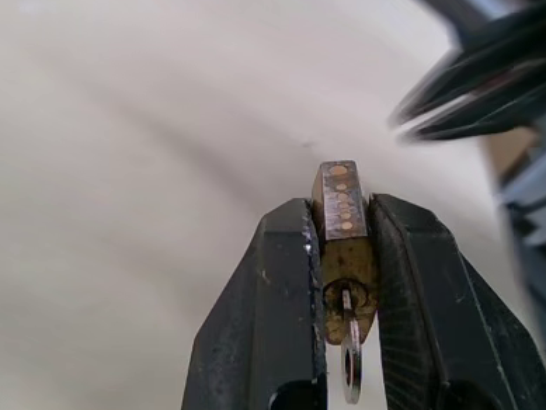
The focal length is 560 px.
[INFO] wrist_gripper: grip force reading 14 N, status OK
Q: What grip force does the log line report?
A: The log line reports a grip force of 14 N.
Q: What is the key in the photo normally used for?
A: It is used to open or close a lock.
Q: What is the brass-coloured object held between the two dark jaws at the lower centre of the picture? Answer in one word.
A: Padlock
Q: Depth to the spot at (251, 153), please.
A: about 225 mm
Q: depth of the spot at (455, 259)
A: about 75 mm
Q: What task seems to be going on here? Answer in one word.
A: Unlocking
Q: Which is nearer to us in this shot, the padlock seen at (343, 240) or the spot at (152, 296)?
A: the padlock seen at (343, 240)
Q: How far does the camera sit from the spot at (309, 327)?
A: about 65 mm
